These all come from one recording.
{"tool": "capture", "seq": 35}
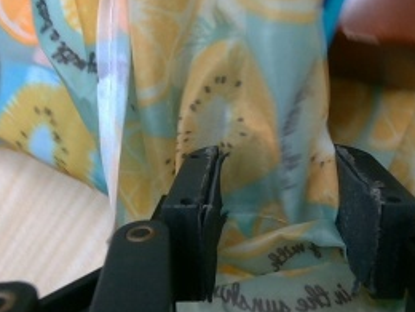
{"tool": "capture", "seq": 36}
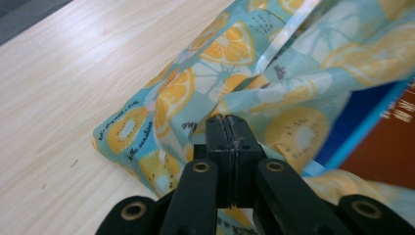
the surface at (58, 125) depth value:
8.6 in
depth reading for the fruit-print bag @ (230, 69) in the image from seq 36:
5.8 in
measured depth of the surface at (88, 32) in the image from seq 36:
10.4 in
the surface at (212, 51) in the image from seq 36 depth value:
5.9 in
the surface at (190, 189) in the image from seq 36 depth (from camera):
2.4 in
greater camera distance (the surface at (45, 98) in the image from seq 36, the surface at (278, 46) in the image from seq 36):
the surface at (45, 98) in the image from seq 36
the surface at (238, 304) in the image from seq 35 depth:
3.7 in
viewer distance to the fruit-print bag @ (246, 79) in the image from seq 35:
3.6 in
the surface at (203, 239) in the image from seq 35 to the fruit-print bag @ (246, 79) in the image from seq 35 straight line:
1.7 in
